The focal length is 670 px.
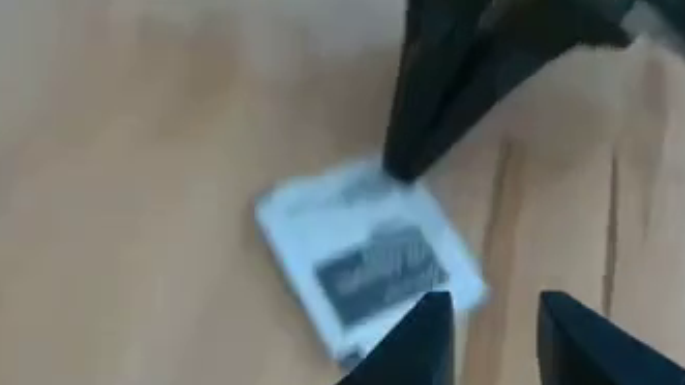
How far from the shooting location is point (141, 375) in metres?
0.173

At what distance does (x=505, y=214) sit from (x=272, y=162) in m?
0.075

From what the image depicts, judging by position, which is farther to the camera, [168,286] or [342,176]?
[342,176]

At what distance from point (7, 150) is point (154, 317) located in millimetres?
60

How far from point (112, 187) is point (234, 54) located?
0.057 meters

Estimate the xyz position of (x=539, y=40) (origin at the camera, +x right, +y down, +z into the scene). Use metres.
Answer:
(0.055, -0.042, 0.183)

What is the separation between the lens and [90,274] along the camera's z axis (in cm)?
18.2

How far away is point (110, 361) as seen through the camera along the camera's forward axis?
0.569 ft

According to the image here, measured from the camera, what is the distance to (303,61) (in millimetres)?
226

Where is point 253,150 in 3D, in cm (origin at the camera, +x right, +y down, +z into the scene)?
(-2.5, -1.2, 20.7)

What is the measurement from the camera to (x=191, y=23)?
223 millimetres

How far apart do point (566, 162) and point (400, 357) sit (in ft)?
0.554

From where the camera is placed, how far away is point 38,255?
18.2 cm

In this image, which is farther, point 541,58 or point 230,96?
point 230,96

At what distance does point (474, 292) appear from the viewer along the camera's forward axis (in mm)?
200

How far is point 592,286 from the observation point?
20.9 centimetres

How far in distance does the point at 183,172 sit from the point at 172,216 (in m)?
0.014

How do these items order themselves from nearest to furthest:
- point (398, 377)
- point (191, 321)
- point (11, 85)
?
point (398, 377) → point (191, 321) → point (11, 85)

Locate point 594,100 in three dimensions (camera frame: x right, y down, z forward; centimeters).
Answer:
(9.6, -3.5, 24.6)

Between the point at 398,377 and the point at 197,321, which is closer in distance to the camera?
the point at 398,377

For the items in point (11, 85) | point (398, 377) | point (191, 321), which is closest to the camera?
point (398, 377)

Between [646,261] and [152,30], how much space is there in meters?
0.177

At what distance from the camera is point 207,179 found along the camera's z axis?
200 millimetres
